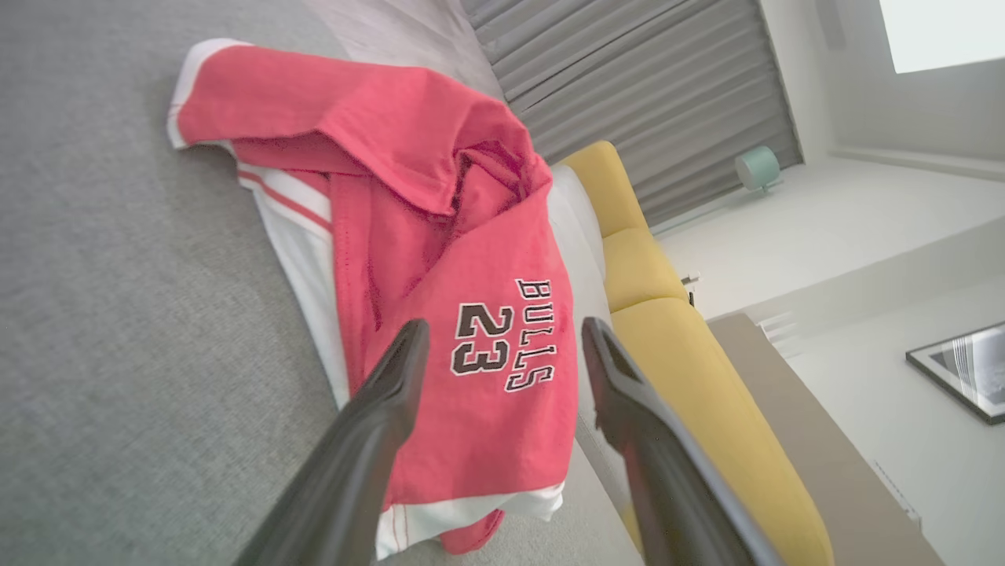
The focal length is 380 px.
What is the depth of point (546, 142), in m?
3.42
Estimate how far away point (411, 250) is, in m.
0.18
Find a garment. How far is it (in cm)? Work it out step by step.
Location: (385, 156)
Endpoints: (311, 56), (538, 516)
Apparent size = sqrt((538 - 311)**2 + (516 - 56)**2) = 513 px
Real size ~ 23.0 cm
Depth = focal length * real size / apparent size = 380 * 23.0 / 513 = 17.0 cm
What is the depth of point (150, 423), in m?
0.12
